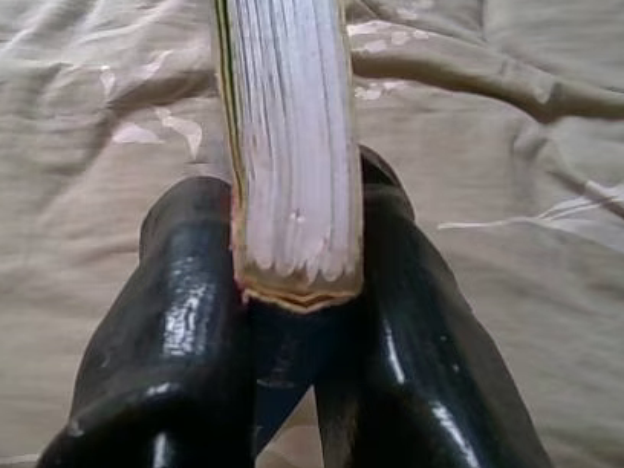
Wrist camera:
Q: Guess how far the surface at [100, 83] is from the lens. Tell me briefly.
A: Looks like 40.7 cm.
Q: Guess how far the book near [282, 86] is from the lens. Tell me briefly.
A: Looks like 6.3 cm.
Q: Guess how far the surface at [81, 28] is from the lens. Tell me briefly.
A: Looks like 43.1 cm.
Q: Guess how far the surface at [100, 106] is from the lens. Tell me briefly.
A: Looks like 40.0 cm.
Q: Guess how far the surface at [370, 321] is from the lens. Tell me briefly.
A: Looks like 6.3 cm.
Q: Guess how far the surface at [236, 11] is from the lens. Tell me briefly.
A: Looks like 6.4 cm.
